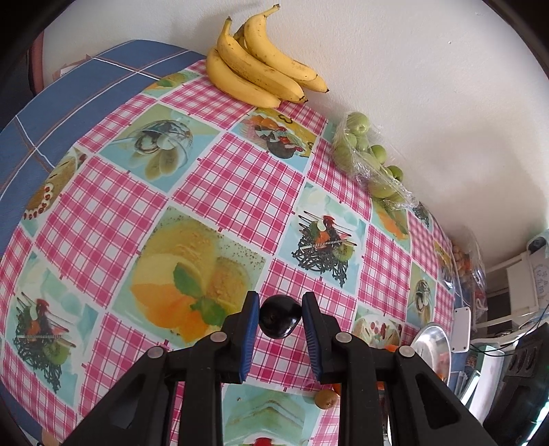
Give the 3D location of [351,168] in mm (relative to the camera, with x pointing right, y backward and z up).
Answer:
(115, -302, 114)

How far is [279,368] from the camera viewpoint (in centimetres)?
18.4

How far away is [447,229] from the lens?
0.478 meters

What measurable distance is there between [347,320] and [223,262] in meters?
0.163

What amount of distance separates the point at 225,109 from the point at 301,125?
0.138 m

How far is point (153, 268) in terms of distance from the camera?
0.545 ft

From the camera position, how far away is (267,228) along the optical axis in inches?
9.09

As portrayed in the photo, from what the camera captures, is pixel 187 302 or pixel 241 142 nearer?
pixel 187 302

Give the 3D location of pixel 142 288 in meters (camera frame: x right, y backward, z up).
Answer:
(-0.121, -0.156, -0.042)

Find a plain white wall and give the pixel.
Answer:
(429, 86)

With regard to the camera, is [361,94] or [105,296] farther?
[361,94]

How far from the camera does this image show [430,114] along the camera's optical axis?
28.3 centimetres

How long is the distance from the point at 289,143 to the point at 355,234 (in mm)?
167

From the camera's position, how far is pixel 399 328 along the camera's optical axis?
27.6 centimetres

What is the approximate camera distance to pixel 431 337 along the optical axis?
0.951 ft

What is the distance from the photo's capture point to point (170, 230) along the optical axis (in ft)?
0.603

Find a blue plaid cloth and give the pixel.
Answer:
[45, 113]

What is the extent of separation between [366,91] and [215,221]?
14.51 inches

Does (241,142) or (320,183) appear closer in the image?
(241,142)
